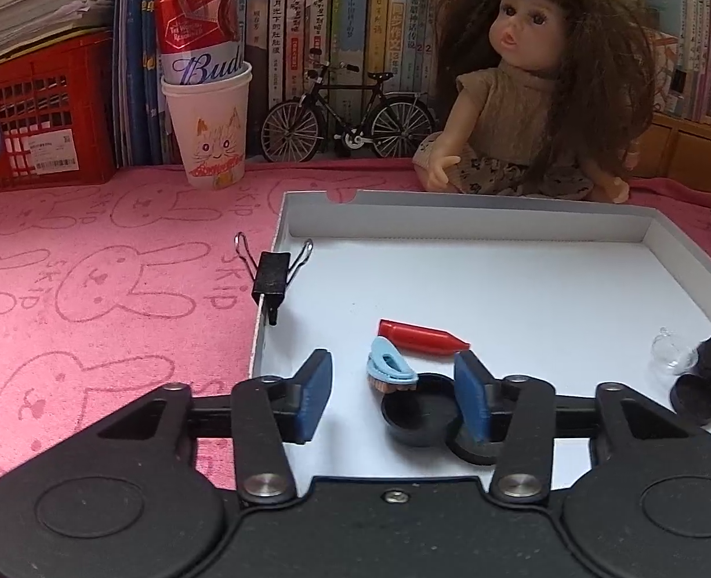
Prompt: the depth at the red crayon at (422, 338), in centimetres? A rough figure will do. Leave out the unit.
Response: 21

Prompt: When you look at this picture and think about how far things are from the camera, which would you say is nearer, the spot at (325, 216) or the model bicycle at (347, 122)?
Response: spot at (325, 216)

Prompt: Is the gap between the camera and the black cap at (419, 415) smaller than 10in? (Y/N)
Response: Y.

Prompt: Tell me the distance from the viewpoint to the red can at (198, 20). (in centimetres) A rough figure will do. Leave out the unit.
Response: 26

